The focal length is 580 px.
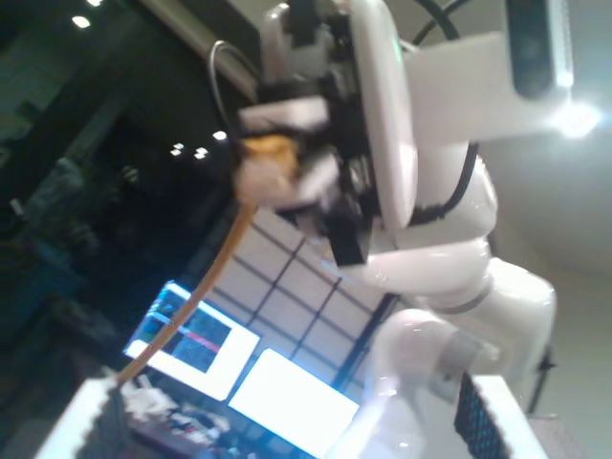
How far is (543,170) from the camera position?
9.426 feet

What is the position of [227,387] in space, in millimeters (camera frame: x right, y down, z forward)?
(-287, 552, 2101)

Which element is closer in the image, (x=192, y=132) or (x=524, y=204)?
(x=192, y=132)

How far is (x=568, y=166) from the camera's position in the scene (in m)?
2.729

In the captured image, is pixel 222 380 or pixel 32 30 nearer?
pixel 222 380

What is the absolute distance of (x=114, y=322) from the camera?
2.631m

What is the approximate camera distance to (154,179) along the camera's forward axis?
271.4 cm

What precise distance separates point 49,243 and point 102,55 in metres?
0.878

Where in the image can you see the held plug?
(272, 152)

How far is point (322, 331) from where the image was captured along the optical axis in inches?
95.82

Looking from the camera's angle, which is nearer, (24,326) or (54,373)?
(54,373)

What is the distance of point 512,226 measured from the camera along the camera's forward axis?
3.538m

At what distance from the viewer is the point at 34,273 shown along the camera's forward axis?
253.6 cm

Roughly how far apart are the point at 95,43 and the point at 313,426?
75.71 inches

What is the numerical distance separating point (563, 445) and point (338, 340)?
2.379 m

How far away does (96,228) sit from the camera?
2638 mm

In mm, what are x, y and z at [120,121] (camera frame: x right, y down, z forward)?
(-850, -511, 2680)

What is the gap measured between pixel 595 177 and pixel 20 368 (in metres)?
2.611
